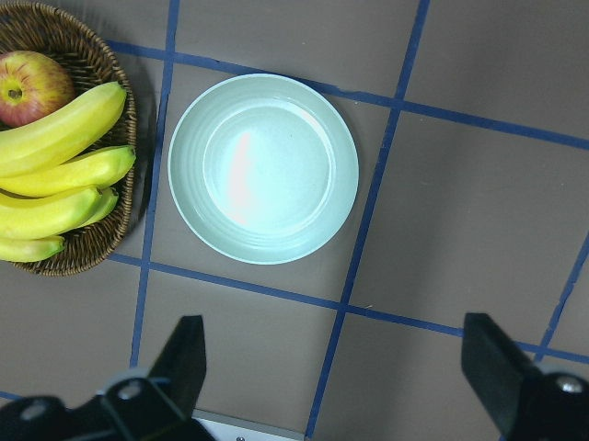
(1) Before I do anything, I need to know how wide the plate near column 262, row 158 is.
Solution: Around 19.5 cm, I'd say.
